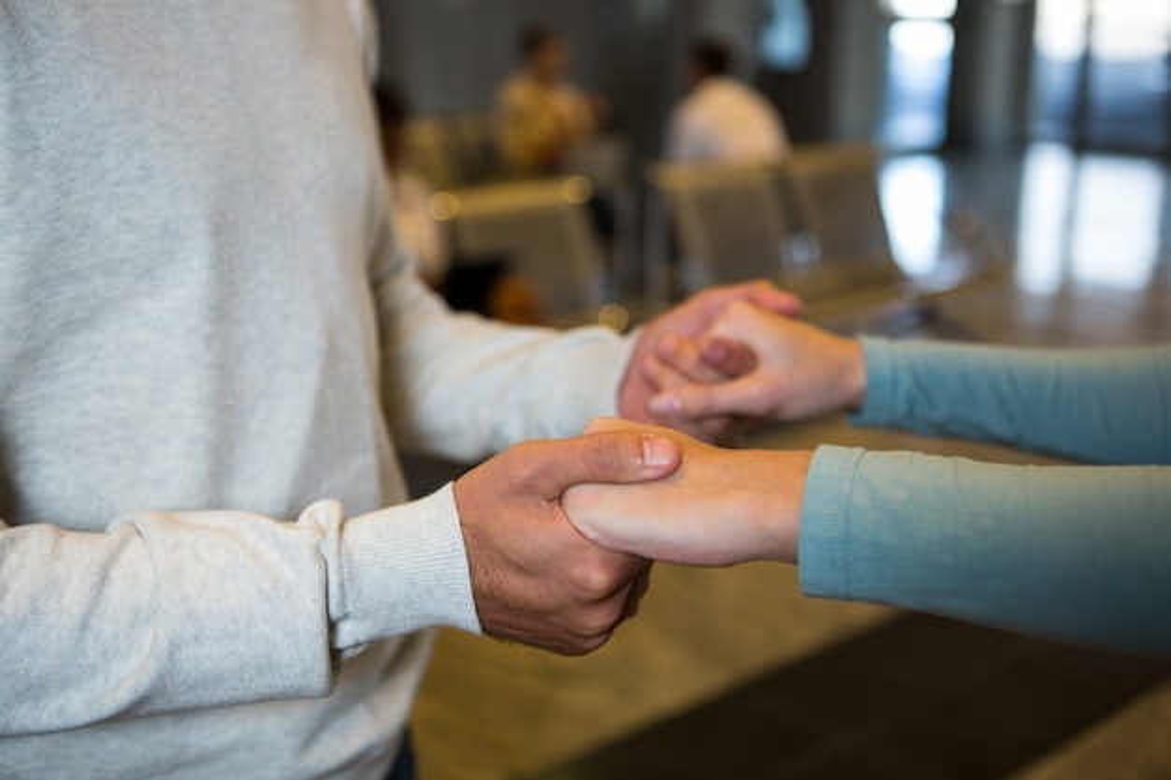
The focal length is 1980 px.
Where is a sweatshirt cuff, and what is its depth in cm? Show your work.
Location: (404, 571)
Endpoints: (352, 648), (453, 494)
Span in pixels = sqrt((453 - 352)^2 + (648 - 494)^2) = 184 px
True span: about 9.5 cm
Distance = focal length * true span / span in pixels = 1980 * 9.5 / 184 = 102.2 cm
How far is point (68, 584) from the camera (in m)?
0.961
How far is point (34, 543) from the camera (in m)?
0.967
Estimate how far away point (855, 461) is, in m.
0.974
